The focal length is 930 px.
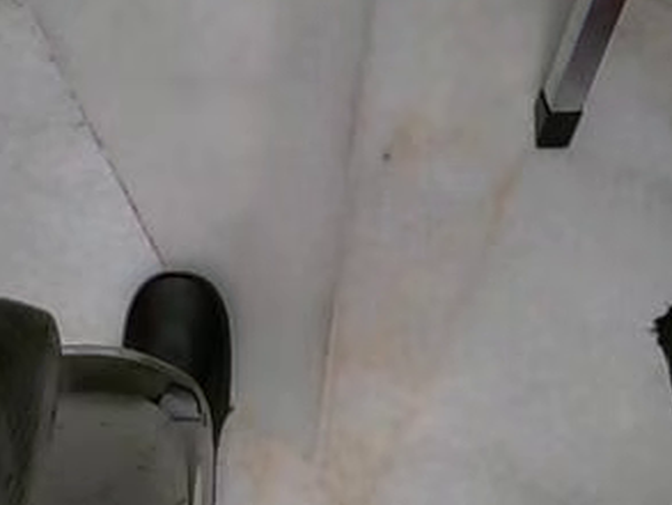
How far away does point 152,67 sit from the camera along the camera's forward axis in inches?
24.19

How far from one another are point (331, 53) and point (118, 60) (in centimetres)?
14.4

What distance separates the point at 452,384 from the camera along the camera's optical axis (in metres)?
0.643

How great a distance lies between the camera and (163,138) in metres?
0.617

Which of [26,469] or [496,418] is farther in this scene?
[496,418]

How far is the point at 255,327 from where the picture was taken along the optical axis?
63.0 cm

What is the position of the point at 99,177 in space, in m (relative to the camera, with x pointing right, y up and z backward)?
(-0.160, 0.050, -0.614)

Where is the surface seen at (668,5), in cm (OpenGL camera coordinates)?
(22.2, 16.6, -64.6)

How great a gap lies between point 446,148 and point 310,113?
0.309 ft

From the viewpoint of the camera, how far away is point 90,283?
617 millimetres

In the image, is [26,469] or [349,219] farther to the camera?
[349,219]

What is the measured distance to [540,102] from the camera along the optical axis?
0.635 meters

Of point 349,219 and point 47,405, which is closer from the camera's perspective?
point 47,405

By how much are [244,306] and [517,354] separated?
0.188 m

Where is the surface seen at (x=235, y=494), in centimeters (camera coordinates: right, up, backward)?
(-7.0, -16.6, -63.4)

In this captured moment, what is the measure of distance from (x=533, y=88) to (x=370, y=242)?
0.151 meters

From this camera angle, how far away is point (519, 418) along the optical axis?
64.8cm

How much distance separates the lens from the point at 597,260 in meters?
0.649

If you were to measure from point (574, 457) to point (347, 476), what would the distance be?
15.5 cm

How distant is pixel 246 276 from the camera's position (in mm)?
627

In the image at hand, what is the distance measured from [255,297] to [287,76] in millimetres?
150
